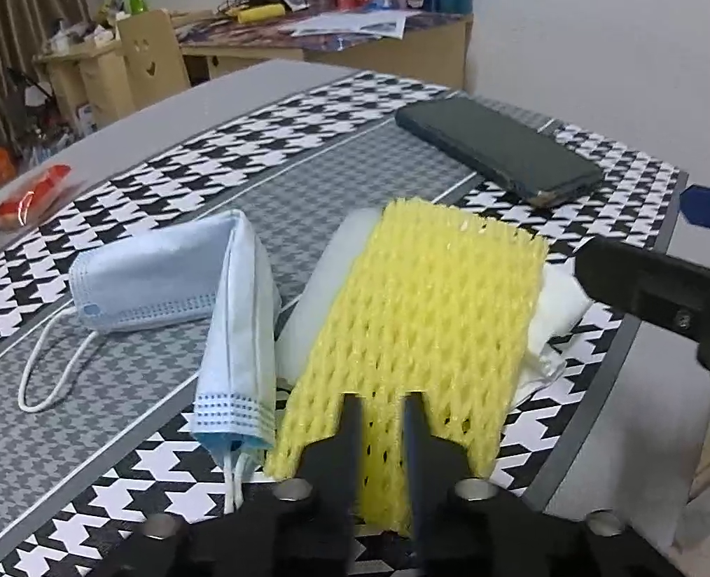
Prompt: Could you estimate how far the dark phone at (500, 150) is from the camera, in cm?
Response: 26.0

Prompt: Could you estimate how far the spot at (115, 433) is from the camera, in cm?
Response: 14.4

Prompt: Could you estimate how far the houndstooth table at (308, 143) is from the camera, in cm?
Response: 30.9

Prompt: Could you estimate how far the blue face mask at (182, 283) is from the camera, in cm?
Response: 16.6

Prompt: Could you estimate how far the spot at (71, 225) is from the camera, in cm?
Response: 26.0

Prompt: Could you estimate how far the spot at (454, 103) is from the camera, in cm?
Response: 32.8

